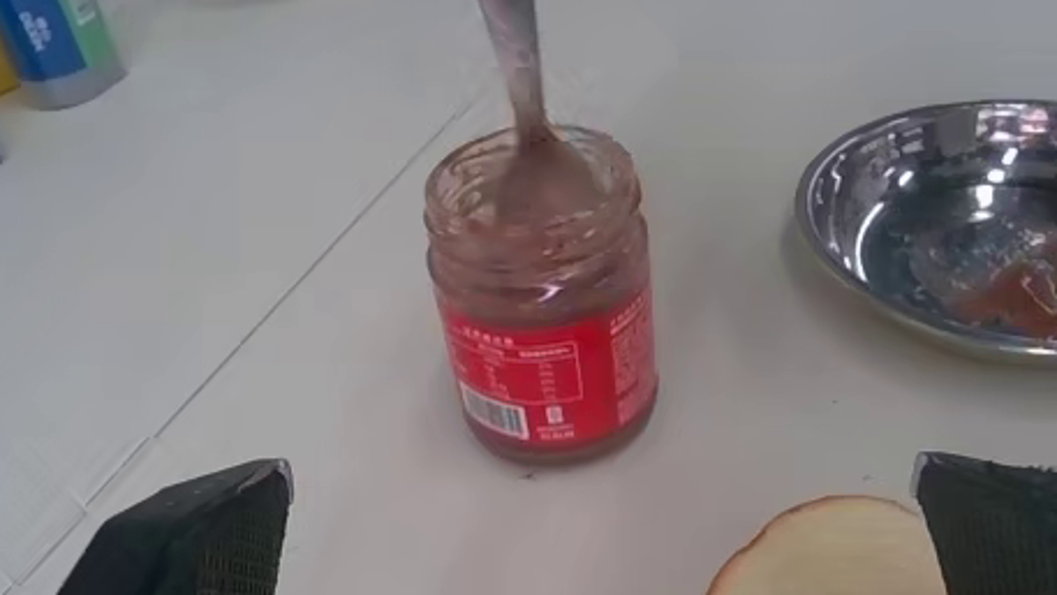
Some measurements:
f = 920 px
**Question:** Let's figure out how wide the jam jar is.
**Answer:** 0.052 metres

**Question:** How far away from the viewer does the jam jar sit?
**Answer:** 0.210 metres

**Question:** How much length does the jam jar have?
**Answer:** 0.081 metres

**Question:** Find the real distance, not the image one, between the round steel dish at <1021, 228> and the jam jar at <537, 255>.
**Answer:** 0.185 metres

